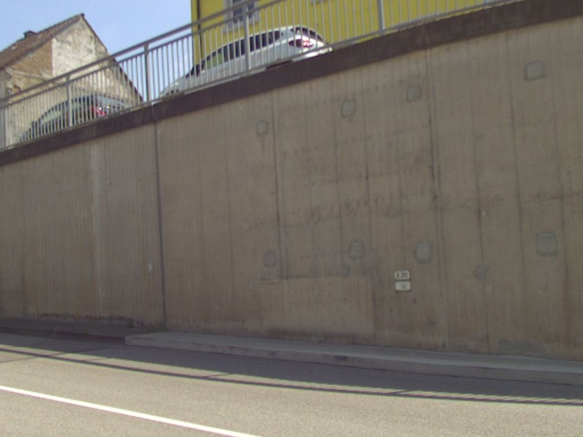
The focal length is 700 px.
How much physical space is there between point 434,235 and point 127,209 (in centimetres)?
615

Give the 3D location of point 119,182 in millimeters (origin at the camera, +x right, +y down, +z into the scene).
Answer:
(-3448, -713, 13651)

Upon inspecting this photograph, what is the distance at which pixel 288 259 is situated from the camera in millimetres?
11408

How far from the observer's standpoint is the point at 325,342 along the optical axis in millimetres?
10912

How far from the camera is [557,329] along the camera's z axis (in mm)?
9464

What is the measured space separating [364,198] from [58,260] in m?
7.32

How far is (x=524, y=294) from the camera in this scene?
961cm

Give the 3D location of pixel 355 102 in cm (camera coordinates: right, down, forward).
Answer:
(93, -170, 1093)

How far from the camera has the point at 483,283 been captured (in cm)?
981

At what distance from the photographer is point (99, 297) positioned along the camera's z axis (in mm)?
13752

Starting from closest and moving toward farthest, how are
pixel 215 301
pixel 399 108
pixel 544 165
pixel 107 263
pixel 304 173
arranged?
pixel 544 165
pixel 399 108
pixel 304 173
pixel 215 301
pixel 107 263

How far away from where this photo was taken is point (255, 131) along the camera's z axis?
11.9m

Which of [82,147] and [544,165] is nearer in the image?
[544,165]

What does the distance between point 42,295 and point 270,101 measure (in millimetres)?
6978

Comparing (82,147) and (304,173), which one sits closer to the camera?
(304,173)

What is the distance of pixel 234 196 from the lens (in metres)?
12.0

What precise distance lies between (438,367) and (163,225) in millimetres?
6040

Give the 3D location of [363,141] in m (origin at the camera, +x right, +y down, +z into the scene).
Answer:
(1.04, -1.12, 10.82)

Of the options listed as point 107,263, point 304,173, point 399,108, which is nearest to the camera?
point 399,108

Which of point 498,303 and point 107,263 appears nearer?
point 498,303

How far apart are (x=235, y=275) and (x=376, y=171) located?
3.02 metres

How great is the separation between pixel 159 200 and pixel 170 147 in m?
1.00

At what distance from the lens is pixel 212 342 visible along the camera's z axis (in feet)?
36.9
